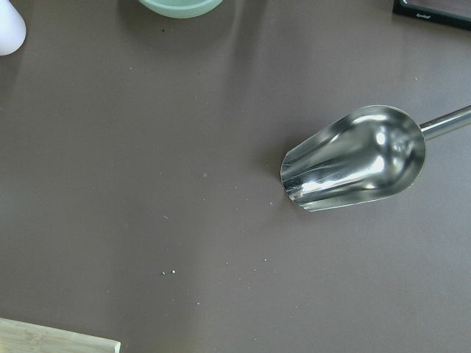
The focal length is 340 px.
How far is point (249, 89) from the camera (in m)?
0.39
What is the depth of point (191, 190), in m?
0.38
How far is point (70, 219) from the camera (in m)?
0.38
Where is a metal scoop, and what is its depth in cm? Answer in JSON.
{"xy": [352, 157], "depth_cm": 36.3}
